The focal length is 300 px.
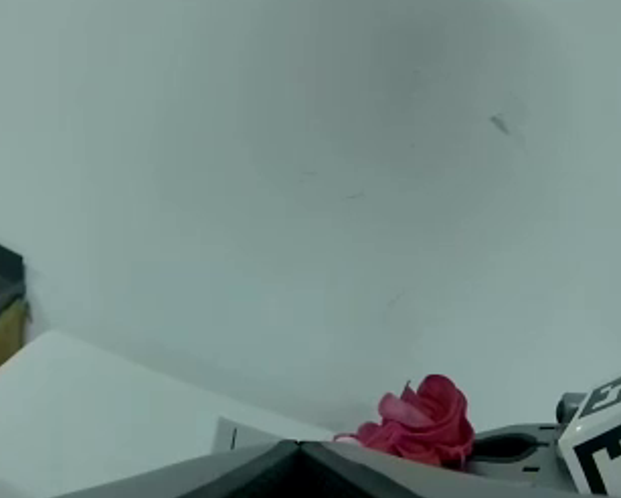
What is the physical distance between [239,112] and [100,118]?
13.6cm

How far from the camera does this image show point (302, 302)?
307 millimetres

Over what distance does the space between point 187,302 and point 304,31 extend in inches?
11.18

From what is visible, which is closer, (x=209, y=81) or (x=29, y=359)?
(x=29, y=359)

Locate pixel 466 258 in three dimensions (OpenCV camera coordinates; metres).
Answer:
(0.170, 0.007, 0.317)

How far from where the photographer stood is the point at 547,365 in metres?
0.368

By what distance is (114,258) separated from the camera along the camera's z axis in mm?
278

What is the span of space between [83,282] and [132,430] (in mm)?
202

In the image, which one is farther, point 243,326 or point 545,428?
point 243,326

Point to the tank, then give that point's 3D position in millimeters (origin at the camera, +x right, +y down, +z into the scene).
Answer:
[81,413], at (-137, 95, 138)

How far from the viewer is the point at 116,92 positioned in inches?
9.72

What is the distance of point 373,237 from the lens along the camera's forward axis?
302 mm

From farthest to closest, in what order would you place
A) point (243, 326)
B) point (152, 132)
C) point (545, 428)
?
point (243, 326)
point (152, 132)
point (545, 428)

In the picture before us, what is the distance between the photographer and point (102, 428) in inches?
5.41

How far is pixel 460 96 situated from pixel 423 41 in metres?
0.063

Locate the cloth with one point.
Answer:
(413, 424)

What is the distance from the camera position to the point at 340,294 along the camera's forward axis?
310mm

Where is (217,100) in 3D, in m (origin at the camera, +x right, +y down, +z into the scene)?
(-0.082, -0.137, 0.261)

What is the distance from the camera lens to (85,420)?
136 mm
